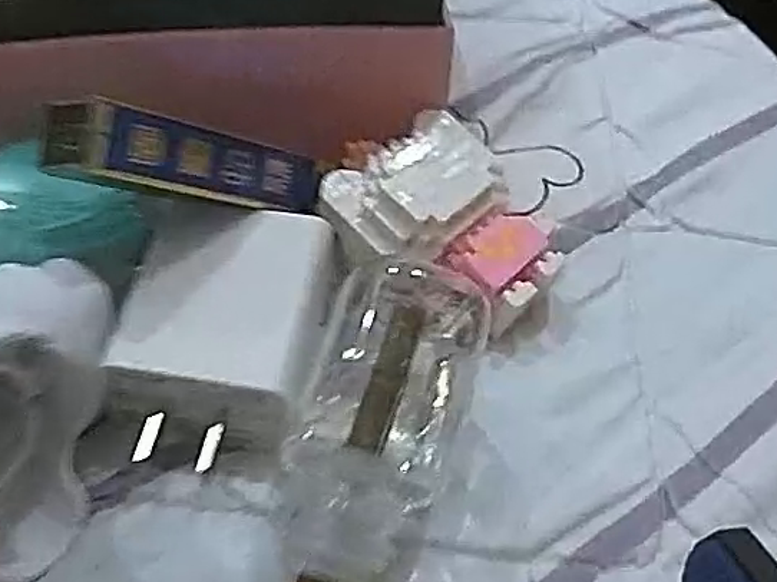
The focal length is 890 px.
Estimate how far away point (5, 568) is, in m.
0.160
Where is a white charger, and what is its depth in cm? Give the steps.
Position in the image: (231, 297)
Opposite edges: (131, 289), (318, 342)
Size in pixels = sqrt((318 - 131)**2 + (342 - 289)**2) = 194 px
Physical size ~ 4.2 cm
Distance from the camera = focal length * physical size / size in pixels = 890 * 4.2 / 194 = 19.3 cm
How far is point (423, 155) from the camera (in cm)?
20.8
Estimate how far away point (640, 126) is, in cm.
25.2
